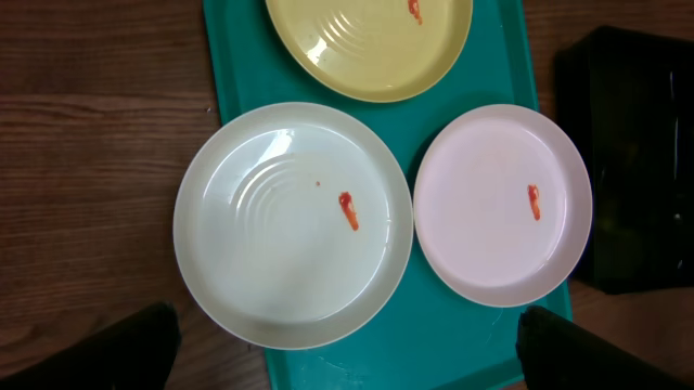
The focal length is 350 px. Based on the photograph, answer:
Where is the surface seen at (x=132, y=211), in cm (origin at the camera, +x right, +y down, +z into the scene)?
(-16.1, 1.2, 26.1)

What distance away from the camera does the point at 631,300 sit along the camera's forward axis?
404mm

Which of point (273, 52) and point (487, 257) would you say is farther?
point (487, 257)

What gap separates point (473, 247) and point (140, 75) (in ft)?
1.04

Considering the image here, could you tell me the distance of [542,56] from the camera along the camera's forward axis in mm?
381

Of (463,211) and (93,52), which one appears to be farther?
(463,211)

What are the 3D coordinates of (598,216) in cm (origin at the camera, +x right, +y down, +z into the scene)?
(27.7, 2.2, 38.8)

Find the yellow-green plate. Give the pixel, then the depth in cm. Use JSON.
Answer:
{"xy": [369, 49], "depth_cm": 30.8}

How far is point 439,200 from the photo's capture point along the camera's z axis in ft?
1.06

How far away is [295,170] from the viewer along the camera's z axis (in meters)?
0.28

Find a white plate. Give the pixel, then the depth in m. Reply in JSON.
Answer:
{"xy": [293, 223], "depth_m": 0.283}

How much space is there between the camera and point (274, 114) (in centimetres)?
26.2

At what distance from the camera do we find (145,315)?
82 mm

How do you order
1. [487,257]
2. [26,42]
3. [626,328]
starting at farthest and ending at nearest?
[626,328] > [487,257] > [26,42]

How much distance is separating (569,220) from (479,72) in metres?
0.17

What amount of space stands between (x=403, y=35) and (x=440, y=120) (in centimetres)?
8.5

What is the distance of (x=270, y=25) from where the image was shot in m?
0.29

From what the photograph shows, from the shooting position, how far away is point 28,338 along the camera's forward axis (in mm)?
240

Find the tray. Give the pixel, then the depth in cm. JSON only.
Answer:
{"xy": [233, 65], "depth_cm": 28.3}

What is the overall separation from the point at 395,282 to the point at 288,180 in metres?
0.12
